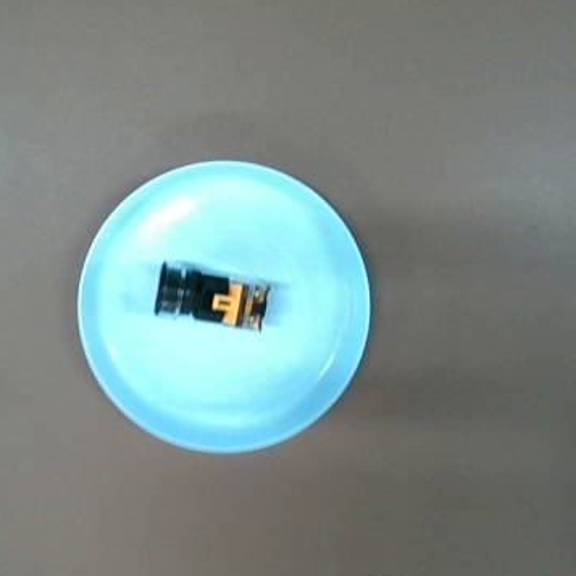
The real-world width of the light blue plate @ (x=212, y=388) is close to 18.5cm.
